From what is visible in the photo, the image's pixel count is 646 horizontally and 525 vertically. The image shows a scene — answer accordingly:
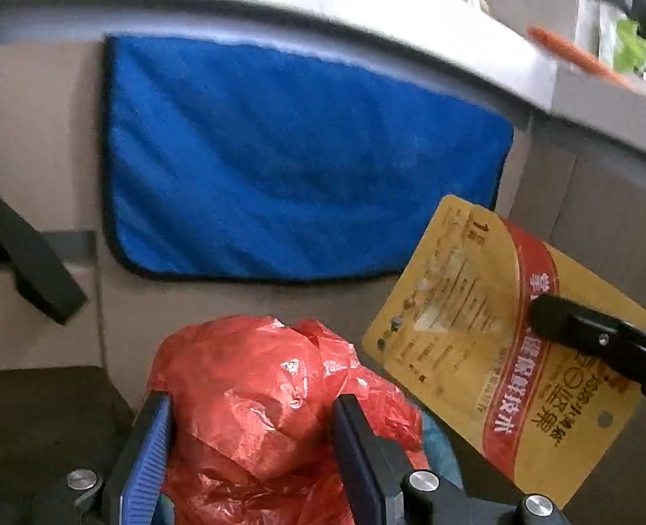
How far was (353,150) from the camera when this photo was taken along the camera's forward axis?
0.290m

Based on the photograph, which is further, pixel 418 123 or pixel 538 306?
pixel 418 123

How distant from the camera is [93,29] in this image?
187 millimetres

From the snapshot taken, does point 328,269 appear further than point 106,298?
Yes

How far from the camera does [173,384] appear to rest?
108 mm

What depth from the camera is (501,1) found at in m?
0.618

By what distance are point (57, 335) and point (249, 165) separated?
195 millimetres

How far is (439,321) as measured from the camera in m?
0.202

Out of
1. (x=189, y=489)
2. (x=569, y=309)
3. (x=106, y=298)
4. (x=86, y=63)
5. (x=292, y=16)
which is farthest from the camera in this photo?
(x=106, y=298)

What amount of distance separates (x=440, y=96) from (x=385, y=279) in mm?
175

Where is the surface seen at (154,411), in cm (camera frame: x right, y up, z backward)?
(-4.3, -3.9, -9.4)

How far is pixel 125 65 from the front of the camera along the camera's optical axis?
0.642ft

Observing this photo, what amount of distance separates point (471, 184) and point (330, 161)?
0.159m

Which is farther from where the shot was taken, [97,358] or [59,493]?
[97,358]

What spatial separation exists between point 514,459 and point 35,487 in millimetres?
274

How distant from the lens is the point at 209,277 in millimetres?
289

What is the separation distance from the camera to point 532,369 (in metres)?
0.166

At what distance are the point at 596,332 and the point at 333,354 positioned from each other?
114mm

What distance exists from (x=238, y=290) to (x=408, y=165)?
0.171 metres

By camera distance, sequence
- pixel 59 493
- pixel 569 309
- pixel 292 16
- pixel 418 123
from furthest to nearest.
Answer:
pixel 418 123
pixel 292 16
pixel 569 309
pixel 59 493

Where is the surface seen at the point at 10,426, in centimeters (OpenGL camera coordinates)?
(-21.7, -11.5, -20.7)

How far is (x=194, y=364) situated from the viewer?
111mm

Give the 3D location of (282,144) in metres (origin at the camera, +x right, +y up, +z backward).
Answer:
(-0.025, 0.079, -0.264)
